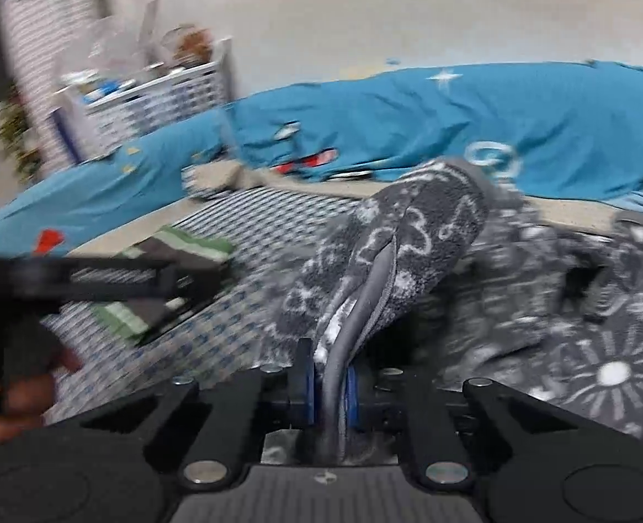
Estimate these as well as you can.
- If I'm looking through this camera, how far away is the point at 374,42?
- 63.7 centimetres.
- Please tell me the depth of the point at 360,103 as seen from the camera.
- 61.2 centimetres.
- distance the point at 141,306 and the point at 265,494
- 43.8 centimetres.
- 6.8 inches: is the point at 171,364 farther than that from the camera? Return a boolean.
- True
